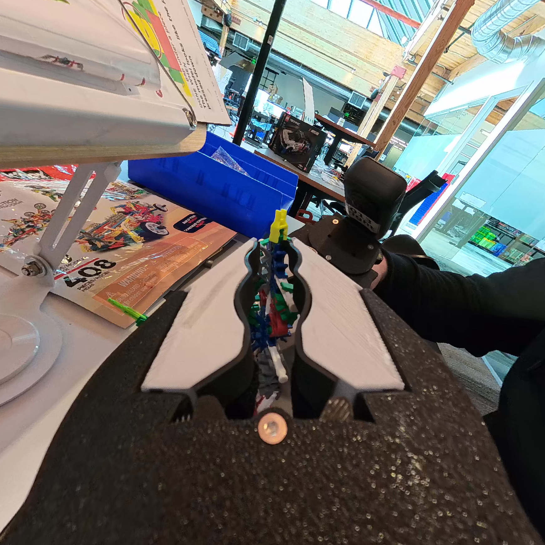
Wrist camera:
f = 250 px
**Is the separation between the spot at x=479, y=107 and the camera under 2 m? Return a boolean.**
false

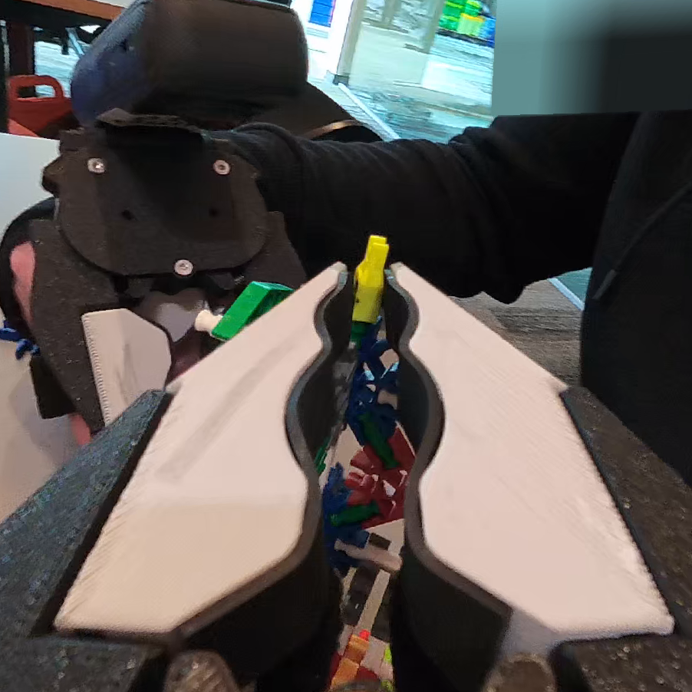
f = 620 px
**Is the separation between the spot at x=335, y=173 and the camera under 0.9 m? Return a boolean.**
true

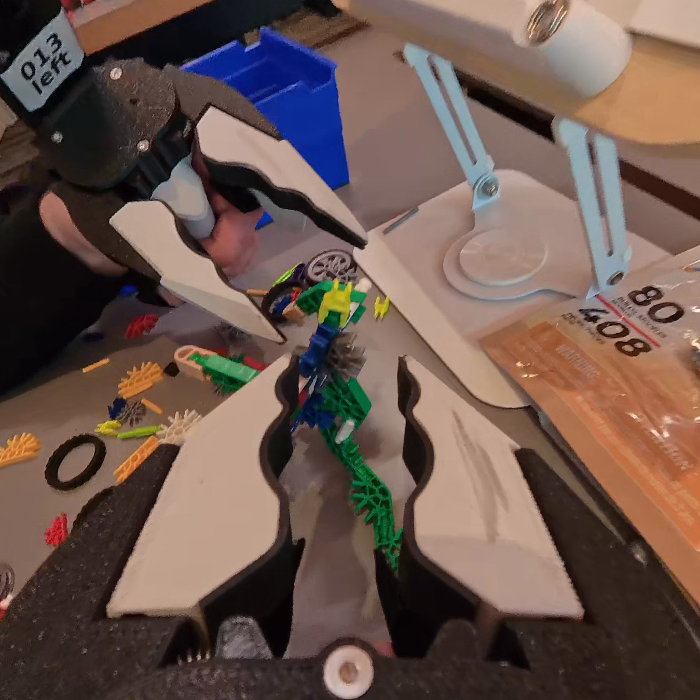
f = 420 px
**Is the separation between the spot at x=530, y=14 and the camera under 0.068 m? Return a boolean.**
false

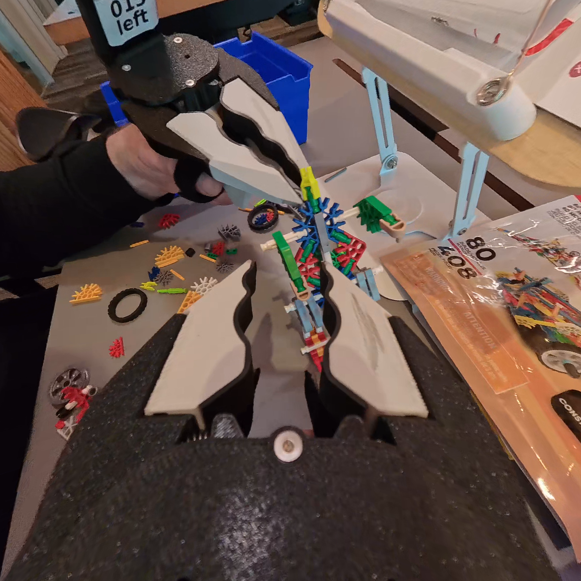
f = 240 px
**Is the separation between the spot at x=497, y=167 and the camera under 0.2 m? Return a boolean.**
false

